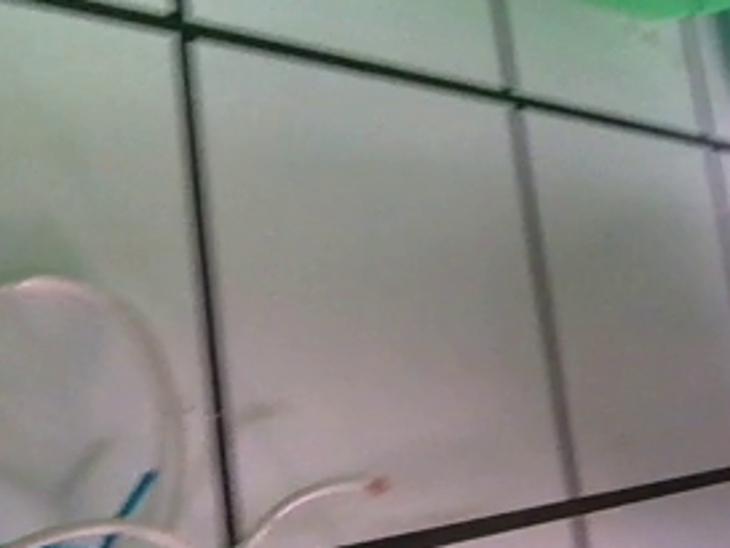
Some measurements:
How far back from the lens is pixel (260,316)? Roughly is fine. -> Its depth is about 19 cm.
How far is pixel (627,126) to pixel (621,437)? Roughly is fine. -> 9 cm
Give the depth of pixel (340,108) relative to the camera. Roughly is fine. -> Somewhere near 22 cm.
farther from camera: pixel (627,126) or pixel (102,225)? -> That's pixel (627,126).
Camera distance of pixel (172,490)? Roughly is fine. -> 17 cm.
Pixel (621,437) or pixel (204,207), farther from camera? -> Probably pixel (621,437).
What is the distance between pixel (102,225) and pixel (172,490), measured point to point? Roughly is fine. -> They're about 5 cm apart.
